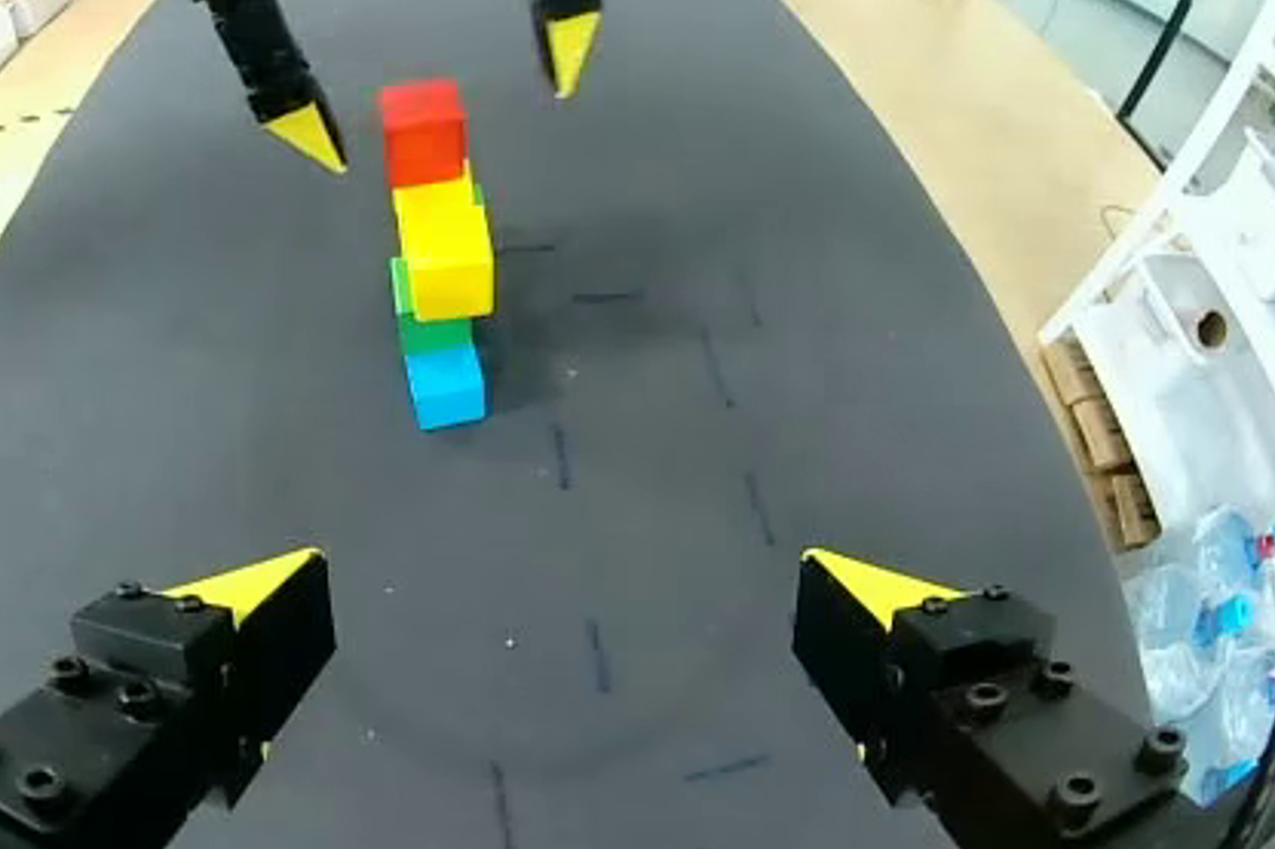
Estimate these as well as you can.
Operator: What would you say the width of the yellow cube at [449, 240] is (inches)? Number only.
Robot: 1.2
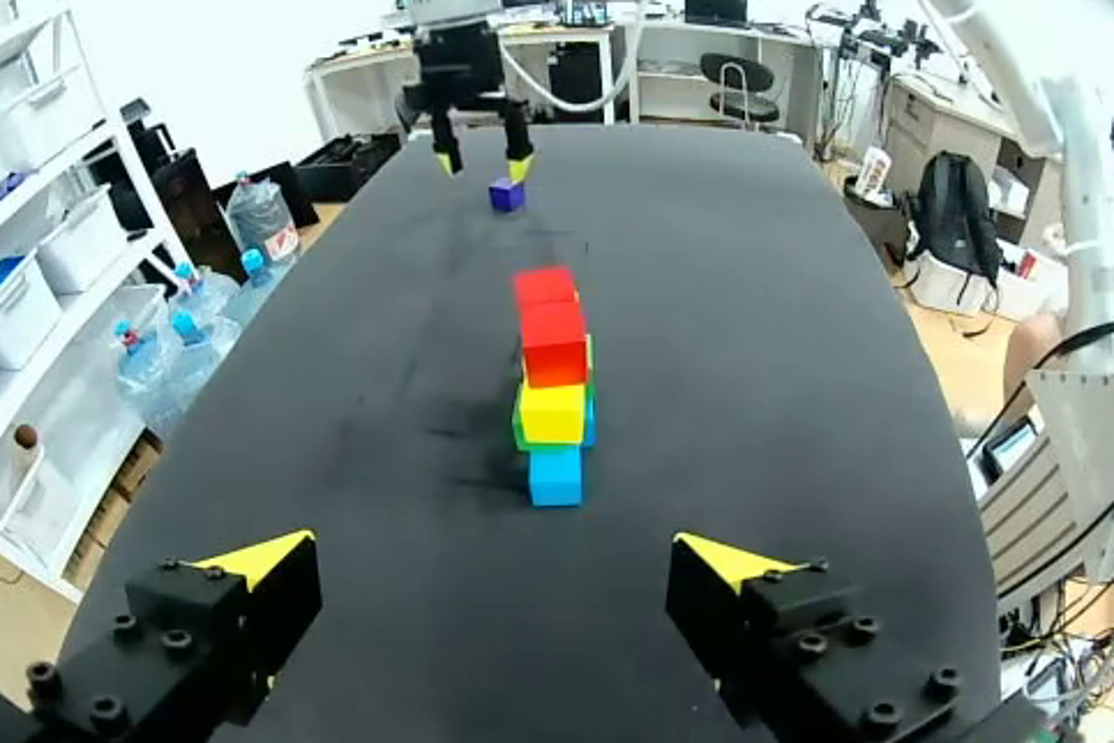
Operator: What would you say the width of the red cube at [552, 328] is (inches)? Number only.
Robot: 1.1
